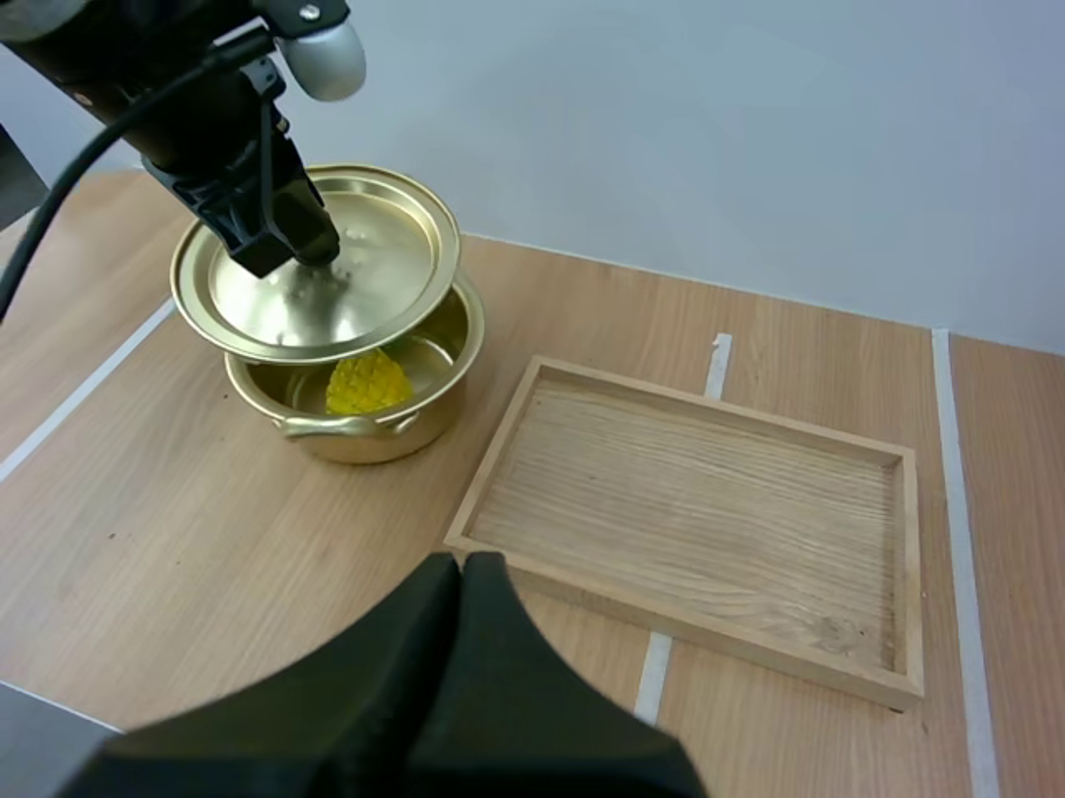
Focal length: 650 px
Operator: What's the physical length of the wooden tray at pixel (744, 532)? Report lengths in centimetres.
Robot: Roughly 26.0 cm at its longest.
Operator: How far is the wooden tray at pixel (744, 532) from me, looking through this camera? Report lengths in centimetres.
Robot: Close to 39.2 cm.
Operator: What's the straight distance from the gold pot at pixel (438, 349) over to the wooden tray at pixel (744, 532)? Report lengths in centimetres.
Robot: roughly 24.0 cm
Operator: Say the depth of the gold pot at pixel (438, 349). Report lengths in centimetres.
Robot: Roughly 46.2 cm from the viewpoint.
